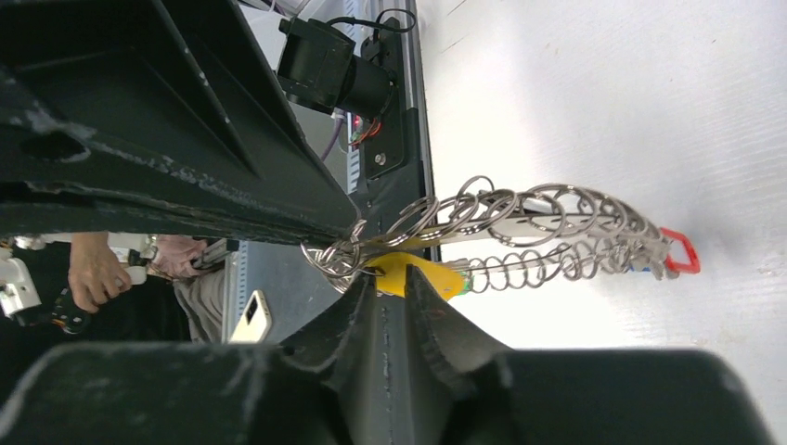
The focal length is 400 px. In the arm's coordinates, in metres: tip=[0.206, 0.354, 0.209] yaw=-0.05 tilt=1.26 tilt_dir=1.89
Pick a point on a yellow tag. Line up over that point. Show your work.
Yellow tag: pixel (446, 280)
Where the gripper would land: (390, 274)
Gap right in the picture ≈ -0.002 m
Gap up in the picture ≈ 0.000 m
Picture right, in the arm's axes = (cos(yaw), sin(yaw)) = (cos(-0.05), sin(-0.05)) = (0.999, -0.050)
Picture up, in the arm's axes = (-sin(yaw), cos(yaw)) = (0.050, 0.999)
Move = gap right · picture right + gap up · picture up = -0.002 · (0.999, -0.050) + 0.000 · (0.050, 0.999) = (-0.002, 0.000) m
Target = tip + move = (0.206, 0.354) + (-0.002, 0.000) = (0.204, 0.354) m
Length of the move = √((-0.002)² + 0.000²) = 0.002 m
Lined up before the move (within 0.02 m)? 0.002 < 0.02, so yes
